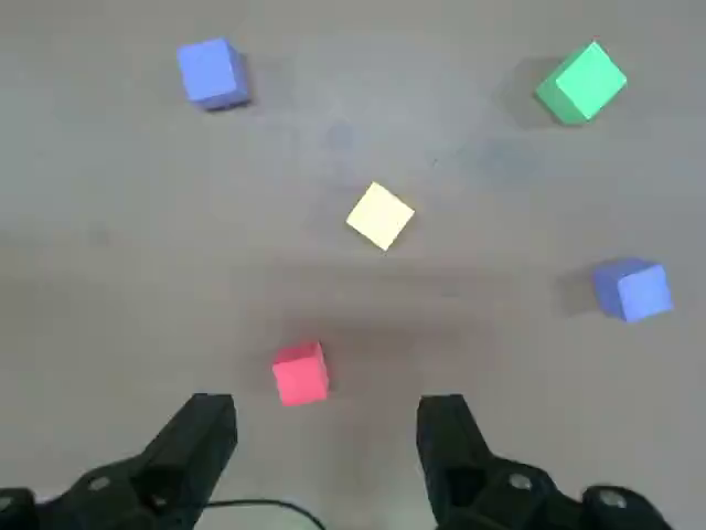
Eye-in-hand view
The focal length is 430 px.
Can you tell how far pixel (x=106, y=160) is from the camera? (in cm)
Approximately 57.6 centimetres
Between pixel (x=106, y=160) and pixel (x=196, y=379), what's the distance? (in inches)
Approximately 13.1 inches
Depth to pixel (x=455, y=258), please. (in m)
Approximately 0.593 metres
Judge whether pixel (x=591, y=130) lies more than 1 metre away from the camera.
No
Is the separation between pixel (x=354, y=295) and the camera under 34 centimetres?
No
